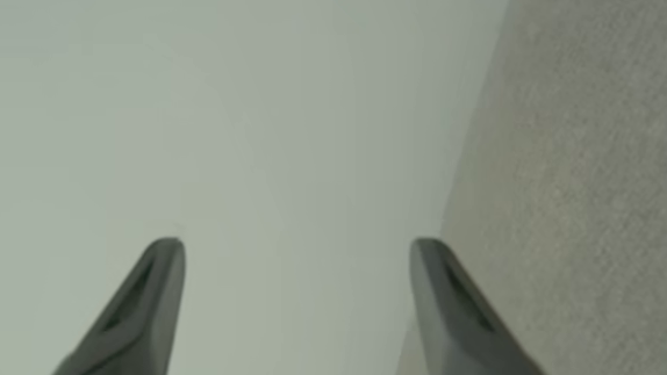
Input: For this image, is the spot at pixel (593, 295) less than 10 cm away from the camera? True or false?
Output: False.
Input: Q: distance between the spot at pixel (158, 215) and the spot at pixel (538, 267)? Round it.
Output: 50 cm.
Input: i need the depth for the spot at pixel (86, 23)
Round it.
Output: 55 cm.
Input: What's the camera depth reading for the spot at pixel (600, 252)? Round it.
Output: 23 cm.
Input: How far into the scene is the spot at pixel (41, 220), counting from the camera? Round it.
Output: 67 cm.
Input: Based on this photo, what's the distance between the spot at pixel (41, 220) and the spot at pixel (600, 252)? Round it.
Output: 64 cm.
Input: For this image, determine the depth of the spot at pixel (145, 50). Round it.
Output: 57 cm.
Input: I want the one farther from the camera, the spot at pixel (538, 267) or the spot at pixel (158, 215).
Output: The spot at pixel (158, 215).
